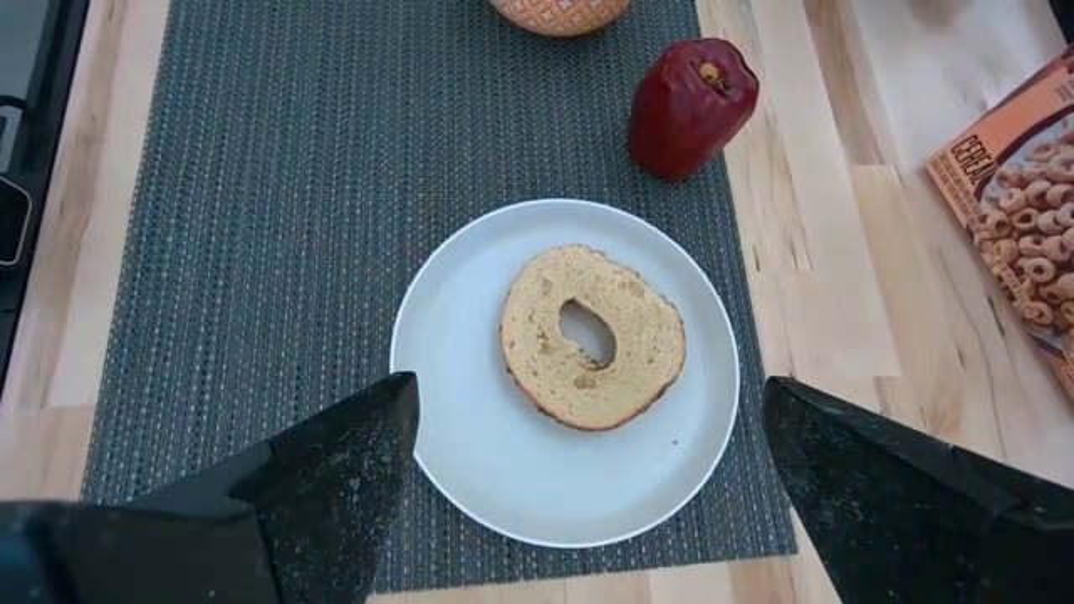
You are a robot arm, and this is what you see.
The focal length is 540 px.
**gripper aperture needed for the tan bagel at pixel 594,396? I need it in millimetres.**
Maybe 101 millimetres.

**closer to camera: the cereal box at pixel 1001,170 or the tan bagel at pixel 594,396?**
The tan bagel sits closer.

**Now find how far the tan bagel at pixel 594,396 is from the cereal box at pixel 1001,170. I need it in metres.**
Approximately 0.304 metres.

